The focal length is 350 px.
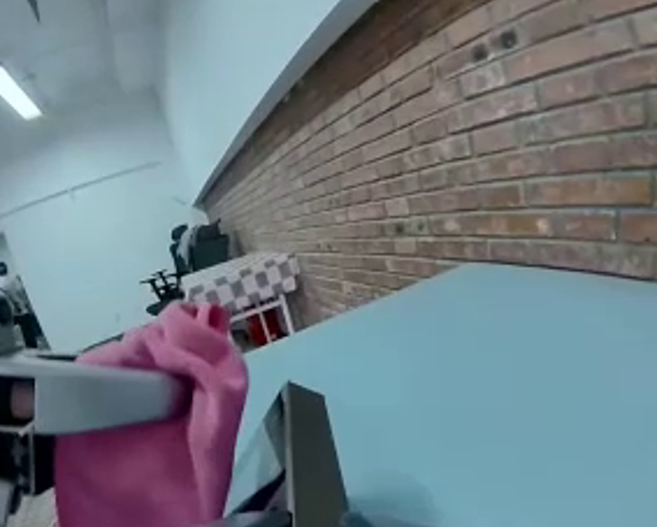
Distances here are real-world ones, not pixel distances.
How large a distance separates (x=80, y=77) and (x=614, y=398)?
4.523 metres

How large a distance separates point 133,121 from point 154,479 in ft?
15.373

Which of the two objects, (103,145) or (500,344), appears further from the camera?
(103,145)

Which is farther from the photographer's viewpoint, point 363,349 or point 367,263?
point 367,263

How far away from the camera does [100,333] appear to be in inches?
148.20

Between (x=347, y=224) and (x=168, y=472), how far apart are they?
119.3 centimetres

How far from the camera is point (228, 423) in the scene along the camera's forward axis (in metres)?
0.147

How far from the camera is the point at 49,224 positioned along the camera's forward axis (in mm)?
3504

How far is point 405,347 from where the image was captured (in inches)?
18.29

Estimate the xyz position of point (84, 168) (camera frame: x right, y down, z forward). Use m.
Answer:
(-2.820, -1.213, 3.637)

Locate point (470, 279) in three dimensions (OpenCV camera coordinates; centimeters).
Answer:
(28.5, 2.7, 67.8)

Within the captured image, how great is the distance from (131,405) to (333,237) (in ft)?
4.267

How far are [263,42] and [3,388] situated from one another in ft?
4.298

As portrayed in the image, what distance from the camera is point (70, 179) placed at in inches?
140.91

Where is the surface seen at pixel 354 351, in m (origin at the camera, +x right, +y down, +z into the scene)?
(0.037, 0.127, 0.491)

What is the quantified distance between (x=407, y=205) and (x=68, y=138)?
14.276ft

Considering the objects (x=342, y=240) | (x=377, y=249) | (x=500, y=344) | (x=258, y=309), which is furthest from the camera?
(x=258, y=309)

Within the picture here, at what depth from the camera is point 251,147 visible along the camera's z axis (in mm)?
1993

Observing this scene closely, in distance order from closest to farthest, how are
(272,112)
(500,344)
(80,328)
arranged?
(500,344) < (272,112) < (80,328)

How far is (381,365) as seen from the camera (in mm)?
428

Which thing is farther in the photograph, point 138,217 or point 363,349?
point 138,217

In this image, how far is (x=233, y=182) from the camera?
8.506 ft

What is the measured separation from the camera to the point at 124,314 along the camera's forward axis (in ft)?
12.706
